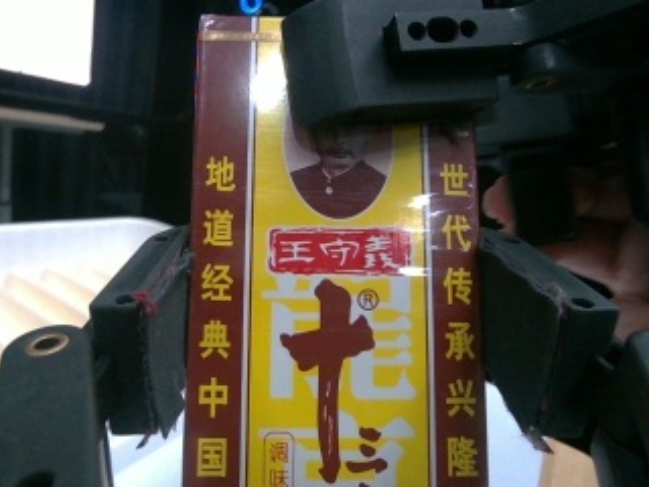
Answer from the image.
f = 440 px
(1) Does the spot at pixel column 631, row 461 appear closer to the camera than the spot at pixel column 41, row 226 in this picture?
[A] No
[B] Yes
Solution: [B]
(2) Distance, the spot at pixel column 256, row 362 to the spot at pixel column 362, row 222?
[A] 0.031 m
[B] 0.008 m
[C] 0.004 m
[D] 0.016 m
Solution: [A]
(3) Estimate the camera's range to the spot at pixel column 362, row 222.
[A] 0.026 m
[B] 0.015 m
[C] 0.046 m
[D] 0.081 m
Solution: [D]
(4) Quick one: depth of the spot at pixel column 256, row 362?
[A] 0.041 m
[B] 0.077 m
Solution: [B]
